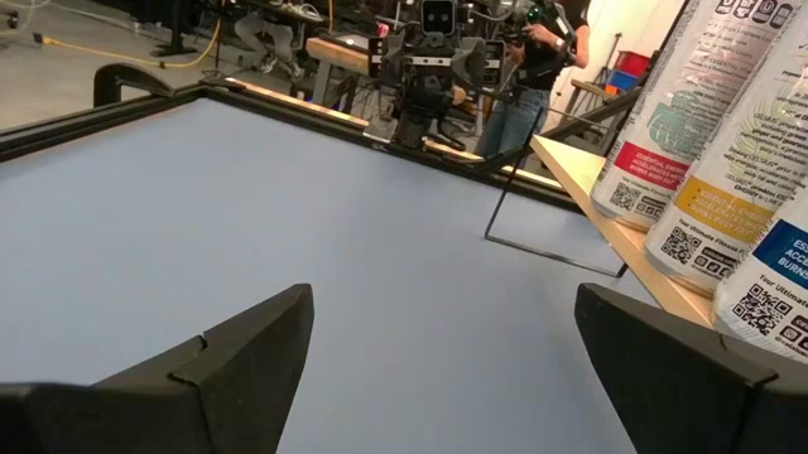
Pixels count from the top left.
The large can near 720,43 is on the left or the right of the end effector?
right
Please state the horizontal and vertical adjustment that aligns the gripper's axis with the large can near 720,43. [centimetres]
right 16.1 cm; up 7.7 cm
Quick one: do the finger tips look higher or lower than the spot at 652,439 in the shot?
higher
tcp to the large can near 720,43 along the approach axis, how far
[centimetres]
14.9 cm
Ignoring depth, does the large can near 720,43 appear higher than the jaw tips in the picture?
yes
